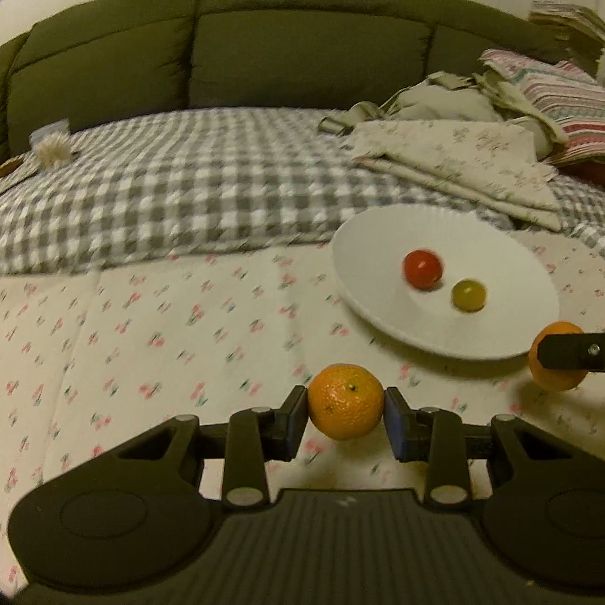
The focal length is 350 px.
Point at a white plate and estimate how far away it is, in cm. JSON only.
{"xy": [388, 326], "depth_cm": 23.1}
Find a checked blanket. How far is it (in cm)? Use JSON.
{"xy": [188, 186], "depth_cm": 32.2}
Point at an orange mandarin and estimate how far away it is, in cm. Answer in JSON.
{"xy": [345, 401], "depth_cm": 14.1}
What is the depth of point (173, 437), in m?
0.082
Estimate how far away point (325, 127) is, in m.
0.519
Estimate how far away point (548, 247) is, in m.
0.373
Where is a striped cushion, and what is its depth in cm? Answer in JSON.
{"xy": [579, 107], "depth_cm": 46.1}
